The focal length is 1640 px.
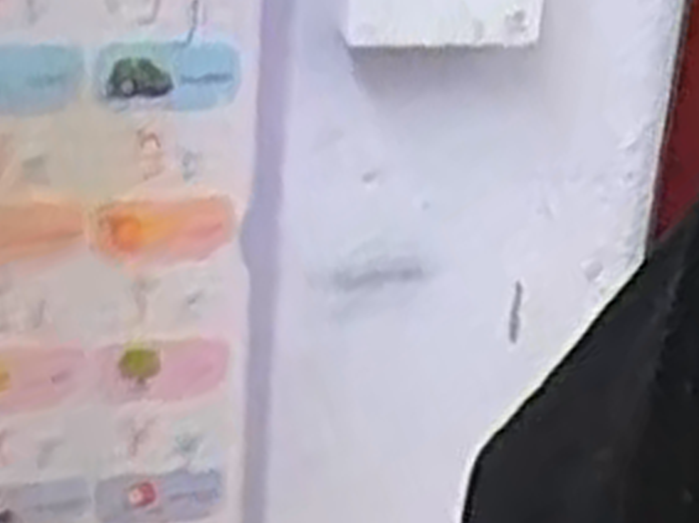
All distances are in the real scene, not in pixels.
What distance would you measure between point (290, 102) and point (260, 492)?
0.209 metres

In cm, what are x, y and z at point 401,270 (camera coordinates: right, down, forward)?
(2.4, 0.4, 77.3)

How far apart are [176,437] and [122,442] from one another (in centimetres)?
2.6

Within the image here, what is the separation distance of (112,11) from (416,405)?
25.2 cm

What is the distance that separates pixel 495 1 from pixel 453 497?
0.269m

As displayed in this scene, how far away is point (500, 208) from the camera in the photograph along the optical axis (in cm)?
76.8

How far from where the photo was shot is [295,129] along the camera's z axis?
72.5 centimetres

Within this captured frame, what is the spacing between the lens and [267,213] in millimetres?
746

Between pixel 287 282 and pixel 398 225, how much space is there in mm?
58

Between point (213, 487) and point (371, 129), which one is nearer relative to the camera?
point (371, 129)

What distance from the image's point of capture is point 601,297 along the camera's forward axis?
809mm

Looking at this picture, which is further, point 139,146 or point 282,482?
point 282,482

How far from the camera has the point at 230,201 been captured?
29.50 inches

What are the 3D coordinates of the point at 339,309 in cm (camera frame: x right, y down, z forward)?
(-0.5, 2.3, 77.8)

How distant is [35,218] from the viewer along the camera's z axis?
0.727 metres

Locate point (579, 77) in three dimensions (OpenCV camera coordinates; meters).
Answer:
(0.105, -0.084, 0.741)

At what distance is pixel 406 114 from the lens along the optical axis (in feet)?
2.361

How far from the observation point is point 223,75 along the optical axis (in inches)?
28.39

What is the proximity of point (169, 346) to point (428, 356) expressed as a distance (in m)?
0.126

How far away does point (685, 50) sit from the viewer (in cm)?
73.2

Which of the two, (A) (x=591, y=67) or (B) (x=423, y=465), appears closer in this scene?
(A) (x=591, y=67)
